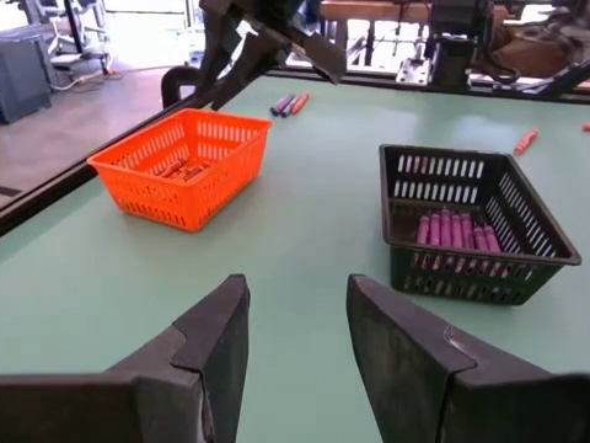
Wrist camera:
Looking down from my wrist, is the orange bin at (x=214, y=140) off to my left?
(A) Yes (B) No
-> A
I'd like the distance from the camera to the pink-purple crayon at (x=435, y=215).
(A) 0.11 m (B) 0.37 m (C) 0.24 m (D) 0.16 m
-> B
how much distance between gripper fingers and the black bin at (x=471, y=182)
(A) 0.33 m (B) 0.17 m
-> A
Say the depth of the orange bin at (x=214, y=140).
(A) 0.93 m (B) 0.46 m
-> B
How far do I shift left or right to line up with the pink-purple crayon at (x=435, y=215)?
(A) 0.15 m left (B) 0.15 m right
-> B
